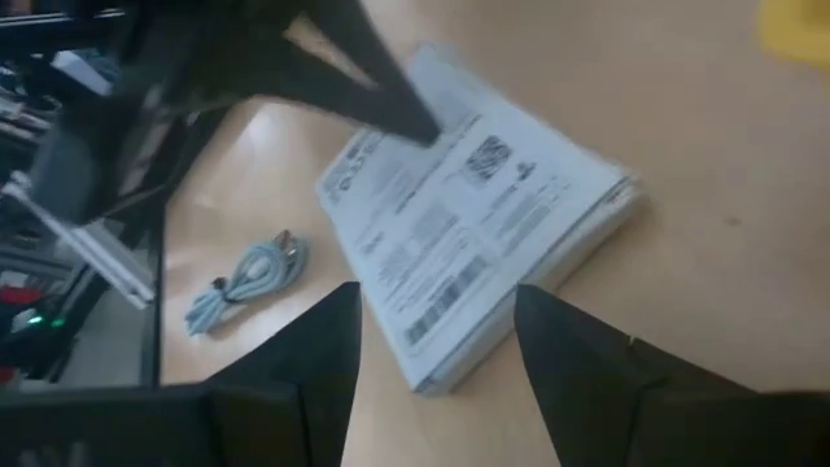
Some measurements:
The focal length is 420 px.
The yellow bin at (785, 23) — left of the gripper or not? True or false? false
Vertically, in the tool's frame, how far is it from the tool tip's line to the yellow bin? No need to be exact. up 62 millimetres
